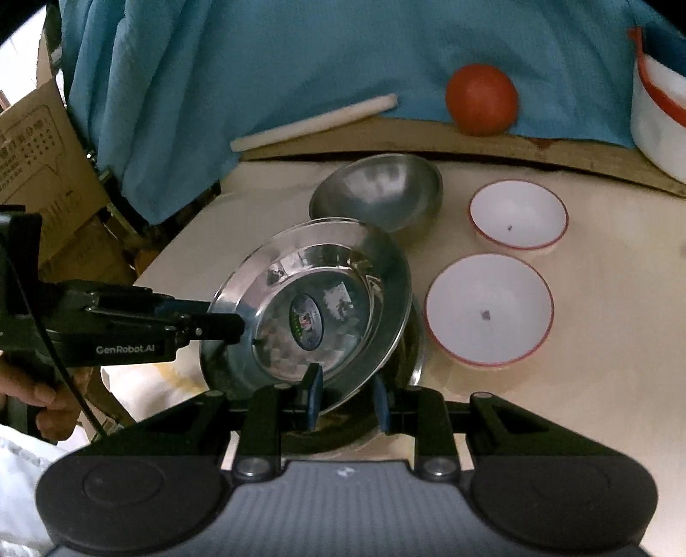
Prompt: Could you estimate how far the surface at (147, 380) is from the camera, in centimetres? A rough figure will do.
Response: About 27 cm

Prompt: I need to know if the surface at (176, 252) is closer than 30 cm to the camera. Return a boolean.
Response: False

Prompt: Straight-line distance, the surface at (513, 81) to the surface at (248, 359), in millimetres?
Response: About 347 mm

